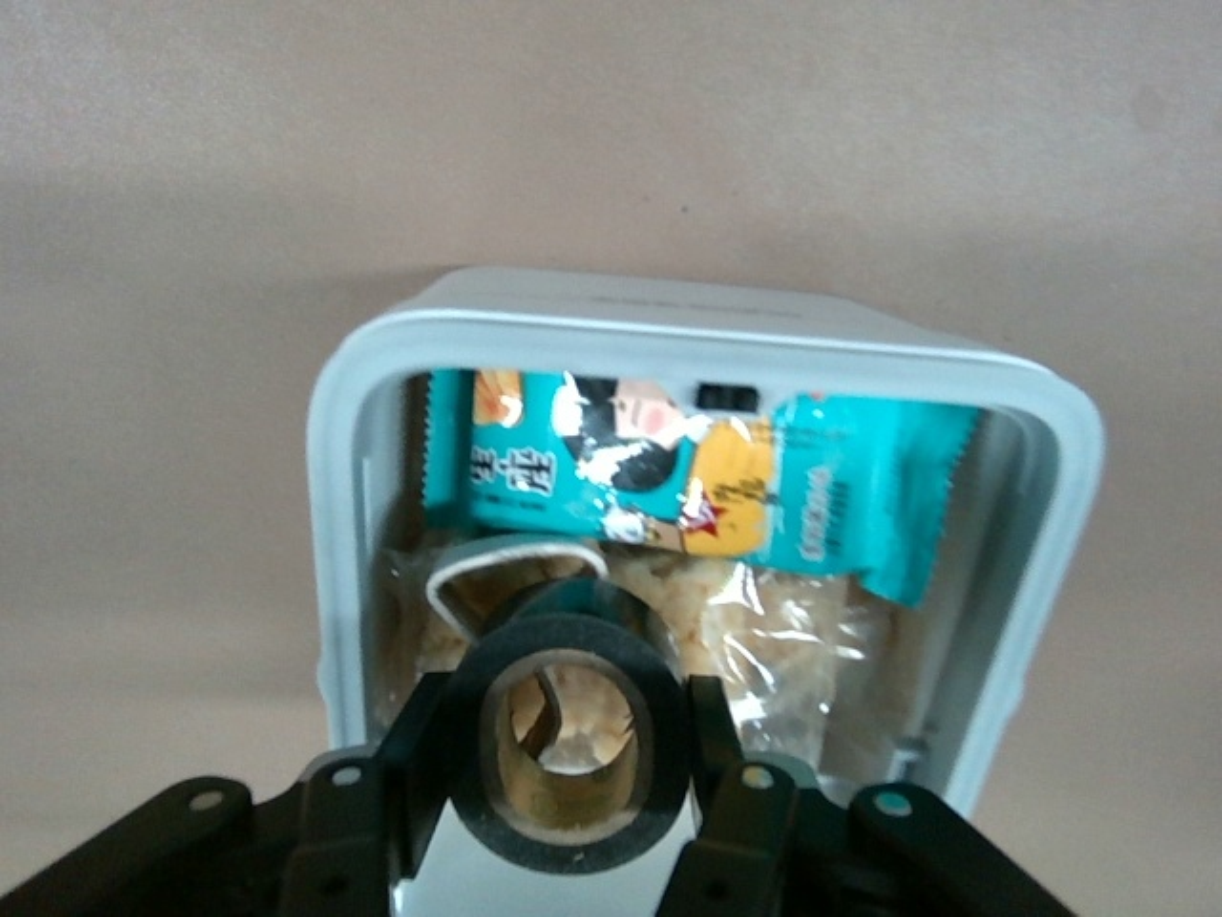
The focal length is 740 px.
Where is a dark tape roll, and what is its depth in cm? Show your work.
Pixel: (545, 820)
Endpoints: (564, 581), (572, 872)
Span in the image = sqrt((572 - 564)**2 + (872 - 581)**2) = 291 px
Real span ~ 5.6 cm
Depth = focal length * real span / span in the image = 740 * 5.6 / 291 = 14.2 cm
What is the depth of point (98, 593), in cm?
26.8
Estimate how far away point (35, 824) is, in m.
0.30
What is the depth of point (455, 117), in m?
0.22
